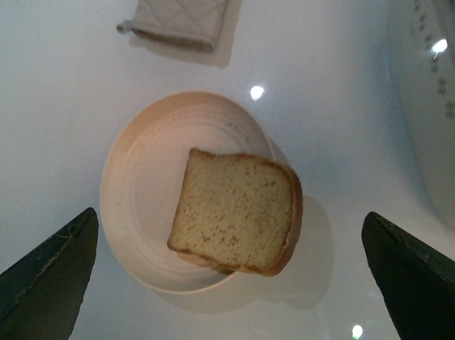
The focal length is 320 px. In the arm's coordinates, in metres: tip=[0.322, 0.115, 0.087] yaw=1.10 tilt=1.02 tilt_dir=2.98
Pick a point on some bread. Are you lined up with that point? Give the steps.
Bread: pixel (238, 216)
Where the gripper would land, going straight down: (326, 271)
Gap right in the picture: about -0.066 m
Gap up in the picture: about 0.046 m
Picture right, in the arm's axes = (cos(yaw), sin(yaw)) = (cos(1.10), sin(1.10)) = (0.454, 0.891)
Picture up, in the arm's axes = (-sin(yaw), cos(yaw)) = (-0.891, 0.454)
Move = gap right * picture right + gap up * picture up = -0.066 * (0.454, 0.891) + 0.046 * (-0.891, 0.454) = (-0.071, -0.038) m
Goal = tip + move = (0.322, 0.115) + (-0.071, -0.038) = (0.251, 0.077) m
Length of the move = sqrt((-0.071)^2 + (-0.038)^2) = 0.081 m
Lined up (within 0.02 m)? 0.081 >= 0.02, so no
